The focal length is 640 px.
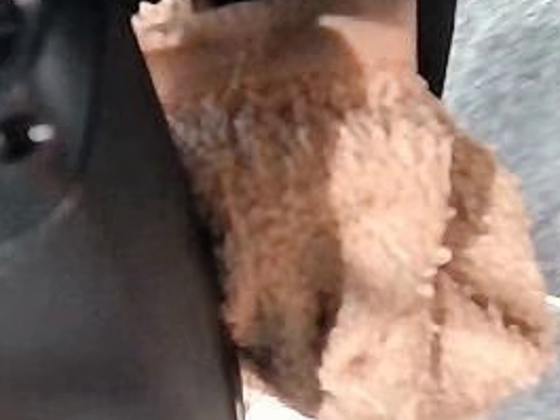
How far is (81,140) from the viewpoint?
0.06 m

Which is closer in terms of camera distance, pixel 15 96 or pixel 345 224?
pixel 15 96

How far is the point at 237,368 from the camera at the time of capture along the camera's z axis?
0.09 metres

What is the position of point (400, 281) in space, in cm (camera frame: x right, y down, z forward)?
(1.5, 0.9, 8.2)

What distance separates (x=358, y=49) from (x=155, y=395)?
1.94 inches

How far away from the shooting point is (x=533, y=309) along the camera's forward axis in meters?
0.09

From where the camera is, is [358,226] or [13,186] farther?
[358,226]

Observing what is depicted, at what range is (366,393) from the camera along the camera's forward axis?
0.286 feet

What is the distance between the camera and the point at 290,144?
0.08m

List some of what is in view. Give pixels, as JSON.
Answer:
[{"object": "cloth", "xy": [368, 220]}]

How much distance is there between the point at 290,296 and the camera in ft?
0.28

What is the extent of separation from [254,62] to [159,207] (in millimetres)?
23

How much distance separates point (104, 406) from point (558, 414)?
556 mm

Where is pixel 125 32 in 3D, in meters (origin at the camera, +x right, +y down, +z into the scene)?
(-0.017, -0.019, 0.067)

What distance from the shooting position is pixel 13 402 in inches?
2.86

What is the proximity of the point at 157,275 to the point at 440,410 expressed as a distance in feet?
0.15

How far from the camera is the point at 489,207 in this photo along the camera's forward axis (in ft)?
0.29
